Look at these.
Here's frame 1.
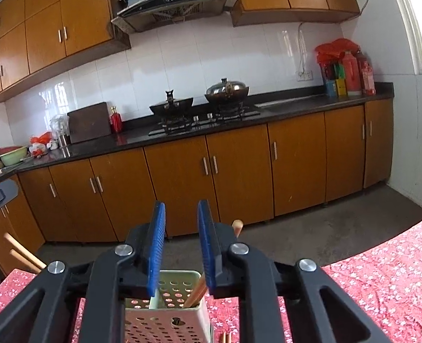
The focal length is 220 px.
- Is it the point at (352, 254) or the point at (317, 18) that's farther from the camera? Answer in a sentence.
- As for the point at (352, 254) and the point at (317, 18), the farther away is the point at (317, 18).
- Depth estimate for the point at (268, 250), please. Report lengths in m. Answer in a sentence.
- The depth of the point at (268, 250) is 1.31 metres.
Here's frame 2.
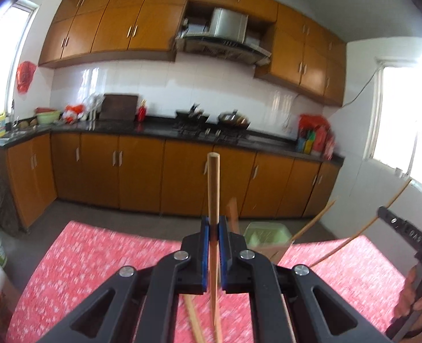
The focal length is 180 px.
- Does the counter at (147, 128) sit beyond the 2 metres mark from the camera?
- no
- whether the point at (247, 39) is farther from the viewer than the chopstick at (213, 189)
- yes
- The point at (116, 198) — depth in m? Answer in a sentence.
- The camera is separated from the point at (116, 198) by 1.43 metres.
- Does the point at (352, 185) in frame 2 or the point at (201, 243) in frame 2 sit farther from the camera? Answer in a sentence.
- Seen from the camera, of the point at (352, 185) in frame 2 and the point at (201, 243) in frame 2 the further one is the point at (352, 185) in frame 2.
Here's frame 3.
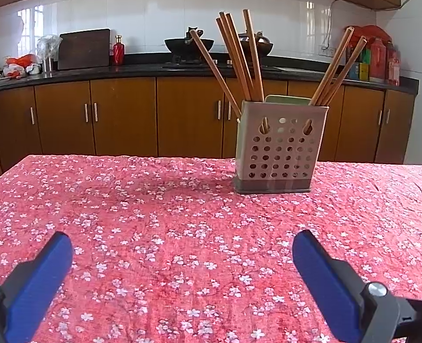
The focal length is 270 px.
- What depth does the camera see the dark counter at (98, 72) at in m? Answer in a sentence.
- The dark counter at (98, 72) appears at a camera distance of 1.37 metres.
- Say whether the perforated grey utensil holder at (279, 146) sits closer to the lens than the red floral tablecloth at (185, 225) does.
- no
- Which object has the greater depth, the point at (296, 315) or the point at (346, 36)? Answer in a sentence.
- Of the point at (296, 315) and the point at (346, 36), the one farther from the camera is the point at (346, 36).
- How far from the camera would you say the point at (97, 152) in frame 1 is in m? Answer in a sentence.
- The range from the camera to the point at (97, 152) in frame 1 is 1.30 metres.
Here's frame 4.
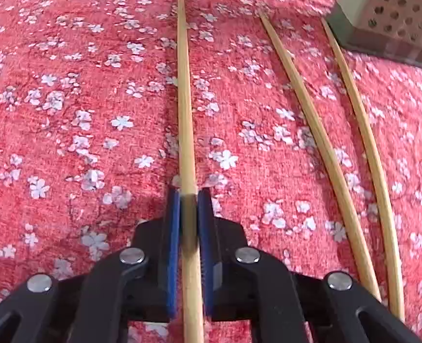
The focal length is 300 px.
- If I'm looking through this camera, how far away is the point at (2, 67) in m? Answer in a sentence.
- The point at (2, 67) is at a depth of 0.16 metres.
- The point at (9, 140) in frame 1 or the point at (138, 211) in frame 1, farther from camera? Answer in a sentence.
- As for the point at (9, 140) in frame 1 and the point at (138, 211) in frame 1, the farther away is the point at (9, 140) in frame 1.
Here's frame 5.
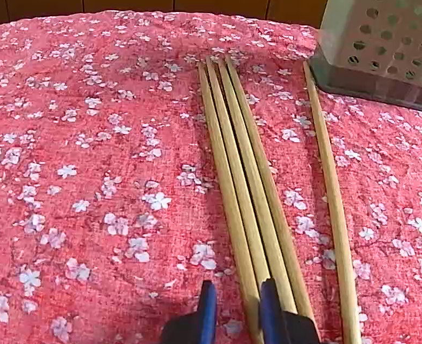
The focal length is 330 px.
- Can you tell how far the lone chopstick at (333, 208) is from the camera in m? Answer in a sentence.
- The picture puts the lone chopstick at (333, 208) at a depth of 0.17 metres.
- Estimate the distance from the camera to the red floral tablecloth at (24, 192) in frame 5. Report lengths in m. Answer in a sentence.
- In camera coordinates, the red floral tablecloth at (24, 192) in frame 5 has a depth of 0.16 metres.
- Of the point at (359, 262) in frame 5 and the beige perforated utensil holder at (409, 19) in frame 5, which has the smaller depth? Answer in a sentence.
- Measured from the camera, the closer of the point at (359, 262) in frame 5 and the beige perforated utensil holder at (409, 19) in frame 5 is the point at (359, 262) in frame 5.
